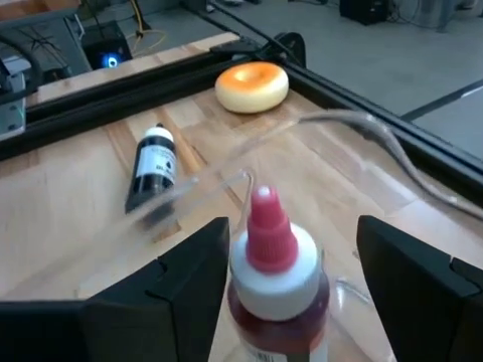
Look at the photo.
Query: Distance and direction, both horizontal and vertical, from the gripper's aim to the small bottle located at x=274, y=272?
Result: 0.9cm left, then 0.2cm down
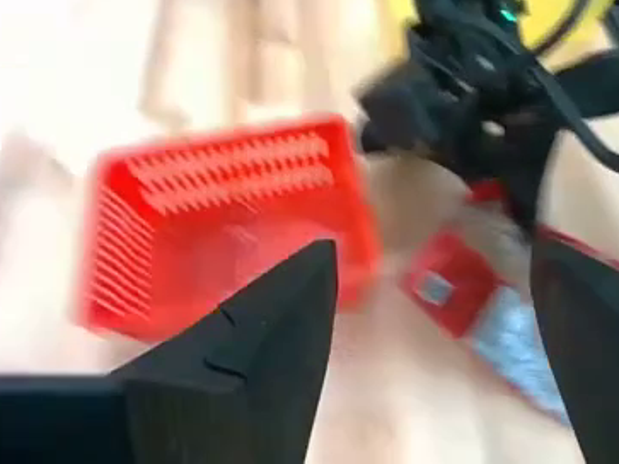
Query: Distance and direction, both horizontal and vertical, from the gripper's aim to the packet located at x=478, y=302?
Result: 4.0cm right, then 12.6cm down
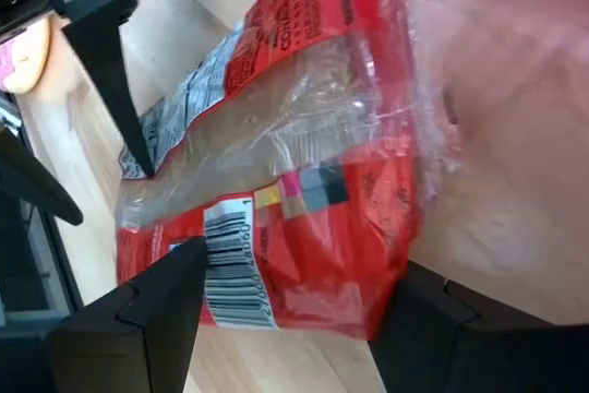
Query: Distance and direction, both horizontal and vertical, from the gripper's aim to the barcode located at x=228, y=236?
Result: 1.6cm left, then 0.9cm up
